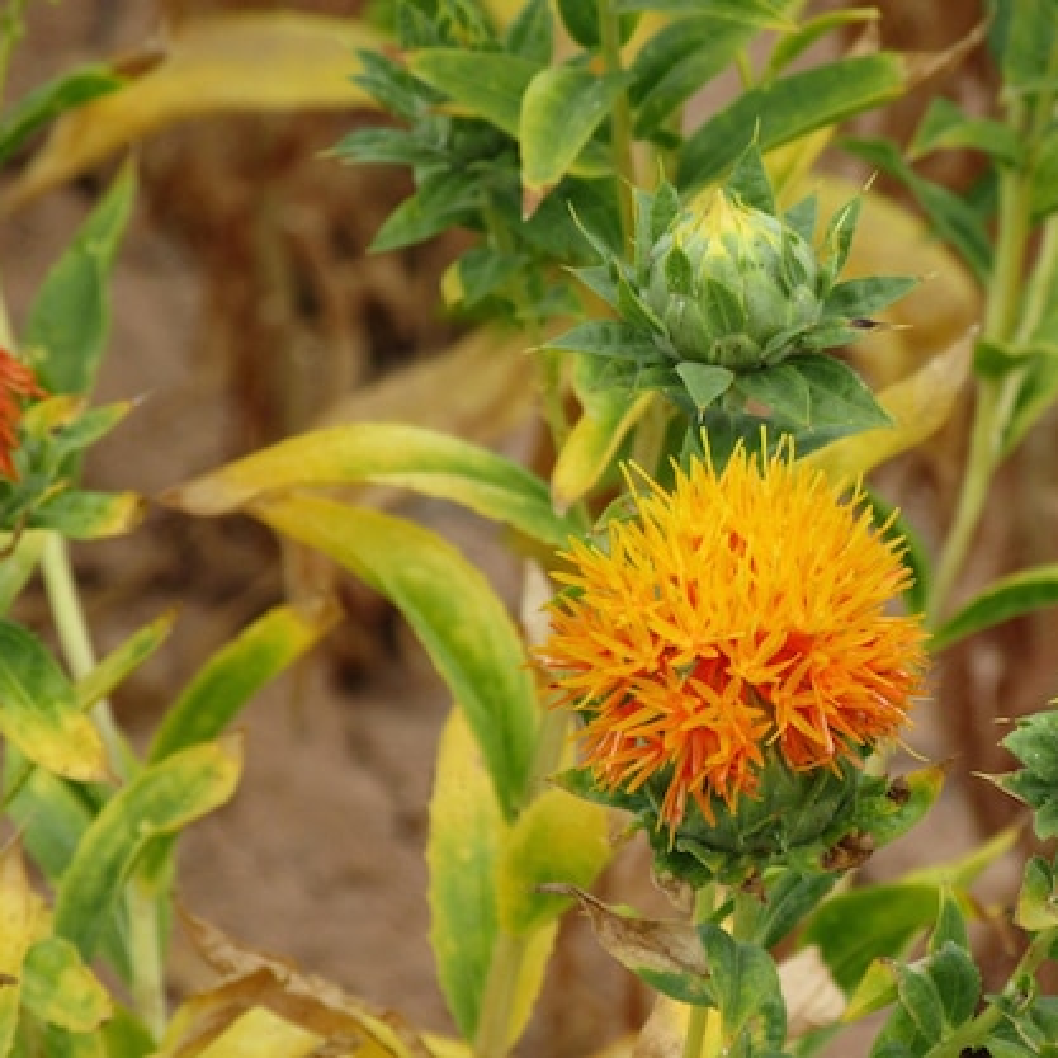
Physically, the flower sepal at pixel (770, 823) is about 1.4 inches in length.
Between the clump of orange filaments at pixel (734, 633) and the green leaf at pixel (384, 465), the one closer to the camera is the clump of orange filaments.
The real width of the clump of orange filaments at pixel (734, 633) is roughly 1.3 inches.
